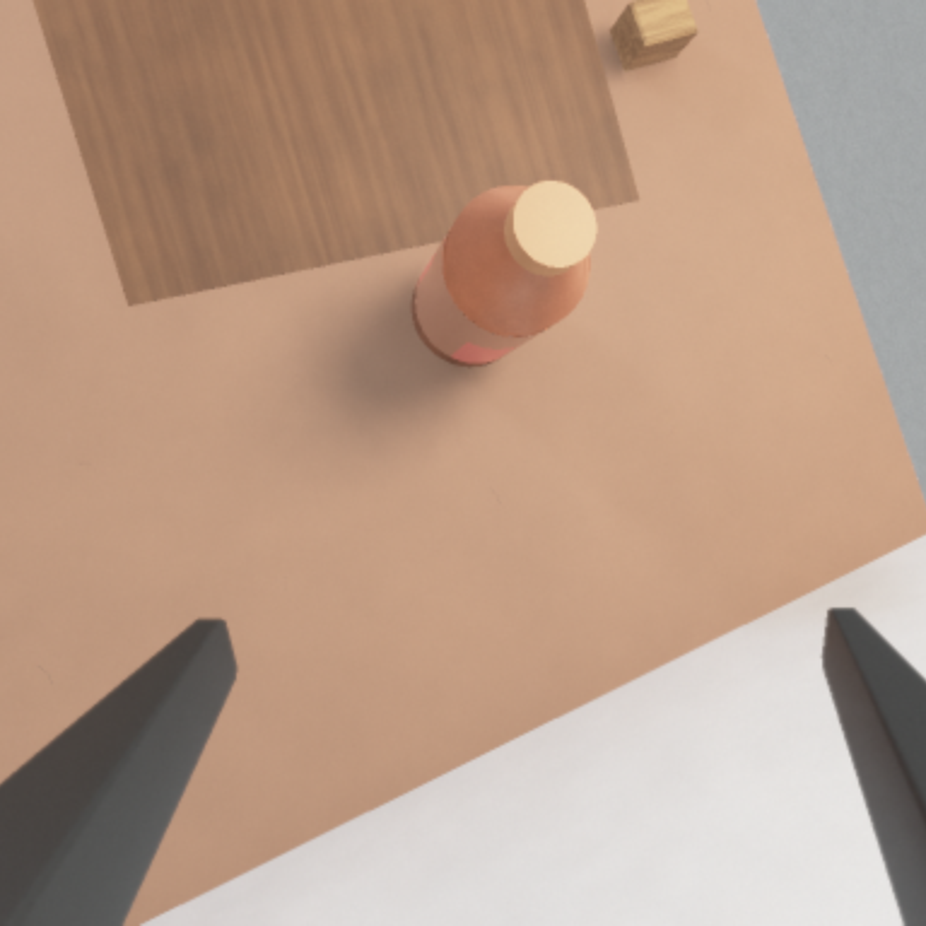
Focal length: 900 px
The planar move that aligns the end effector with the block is 4.1 cm to the right and 6.1 cm up.
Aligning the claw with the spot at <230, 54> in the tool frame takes 15.9 cm to the left and 5.3 cm up.
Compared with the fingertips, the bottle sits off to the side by 2.2 cm to the left.
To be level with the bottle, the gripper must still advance 22.3 cm.
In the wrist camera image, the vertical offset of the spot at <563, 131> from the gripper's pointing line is 1.4 cm up.
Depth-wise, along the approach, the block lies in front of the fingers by 40.8 cm.
